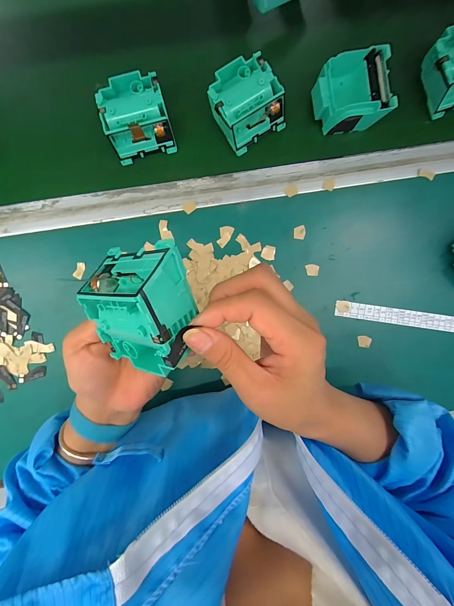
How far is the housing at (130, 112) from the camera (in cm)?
34.3
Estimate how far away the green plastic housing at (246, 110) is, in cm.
33.9
